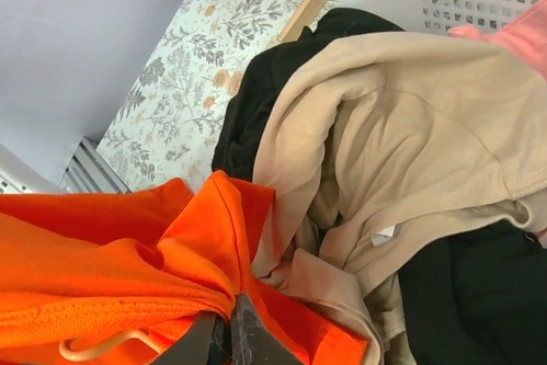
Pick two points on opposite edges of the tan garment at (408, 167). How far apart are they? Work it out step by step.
Actual size ~ 20.8 cm
Edges: (316, 302), (492, 45)
Apparent size = sqrt((492 - 316)**2 + (302 - 45)**2) = 311 px
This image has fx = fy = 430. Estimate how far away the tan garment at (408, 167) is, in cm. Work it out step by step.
Distance from the camera = focal length * actual size / apparent size = 430 * 20.8 / 311 = 28.8 cm
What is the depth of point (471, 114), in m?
0.292
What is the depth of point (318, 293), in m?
0.308
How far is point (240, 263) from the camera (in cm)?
15.7
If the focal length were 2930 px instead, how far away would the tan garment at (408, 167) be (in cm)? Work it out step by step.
Distance from the camera = focal length * actual size / apparent size = 2930 * 20.8 / 311 = 196.0 cm
